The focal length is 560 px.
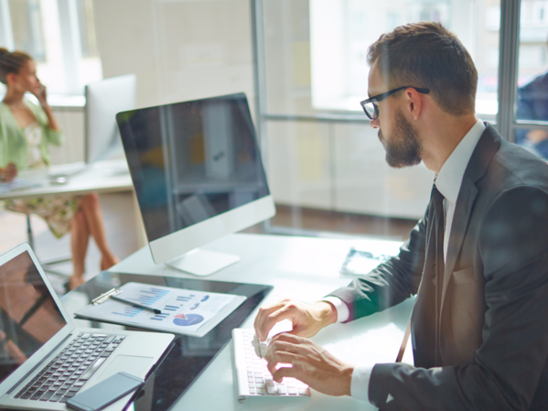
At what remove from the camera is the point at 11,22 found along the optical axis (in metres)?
2.75

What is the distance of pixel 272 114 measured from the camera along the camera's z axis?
3.77m

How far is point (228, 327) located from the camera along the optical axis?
45.4 inches

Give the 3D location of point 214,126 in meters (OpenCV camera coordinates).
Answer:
(-0.16, -0.21, 1.52)

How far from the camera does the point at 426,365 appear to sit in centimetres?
108

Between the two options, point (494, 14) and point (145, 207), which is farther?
point (494, 14)

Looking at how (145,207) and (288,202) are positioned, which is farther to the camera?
(288,202)

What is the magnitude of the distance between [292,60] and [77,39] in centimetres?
145

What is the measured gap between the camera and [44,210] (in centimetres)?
276

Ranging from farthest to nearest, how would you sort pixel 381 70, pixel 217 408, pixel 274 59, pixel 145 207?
pixel 274 59 > pixel 145 207 > pixel 381 70 > pixel 217 408

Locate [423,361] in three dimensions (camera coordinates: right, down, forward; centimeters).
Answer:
(29, 30, 108)

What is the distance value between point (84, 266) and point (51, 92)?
3.54ft

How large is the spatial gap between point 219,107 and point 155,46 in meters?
2.43

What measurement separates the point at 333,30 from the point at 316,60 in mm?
225

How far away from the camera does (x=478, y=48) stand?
330cm

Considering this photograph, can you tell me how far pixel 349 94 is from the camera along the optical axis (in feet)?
13.1

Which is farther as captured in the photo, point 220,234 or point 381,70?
point 220,234

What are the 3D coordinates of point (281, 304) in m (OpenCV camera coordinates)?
(0.01, 0.20, 1.12)

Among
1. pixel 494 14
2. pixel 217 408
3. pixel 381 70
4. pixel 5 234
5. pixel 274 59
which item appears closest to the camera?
pixel 217 408

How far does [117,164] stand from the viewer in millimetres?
2901

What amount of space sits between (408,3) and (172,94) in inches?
62.6

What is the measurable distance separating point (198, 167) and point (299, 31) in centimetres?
258

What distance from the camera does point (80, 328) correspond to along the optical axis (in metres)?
1.14
